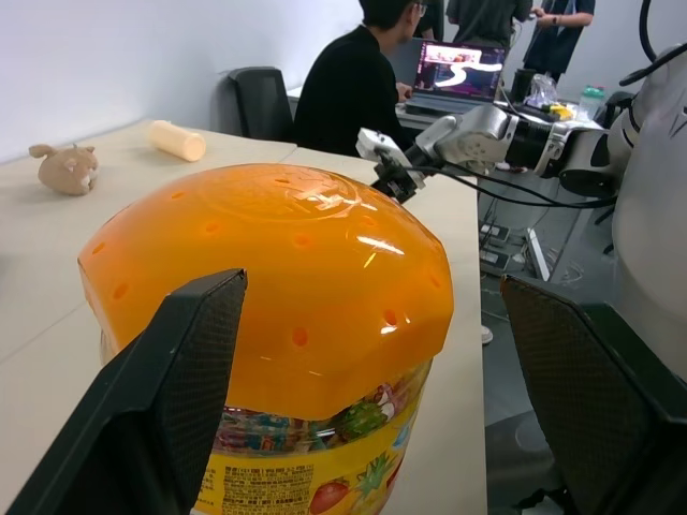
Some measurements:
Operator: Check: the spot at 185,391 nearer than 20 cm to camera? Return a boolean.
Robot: true
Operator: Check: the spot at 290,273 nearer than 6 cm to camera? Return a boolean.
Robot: false
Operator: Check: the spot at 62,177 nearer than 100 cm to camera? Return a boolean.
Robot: true
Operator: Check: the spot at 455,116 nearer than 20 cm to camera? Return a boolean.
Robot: false
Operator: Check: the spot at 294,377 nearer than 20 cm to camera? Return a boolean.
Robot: true
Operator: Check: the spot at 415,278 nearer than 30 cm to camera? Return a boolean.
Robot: true
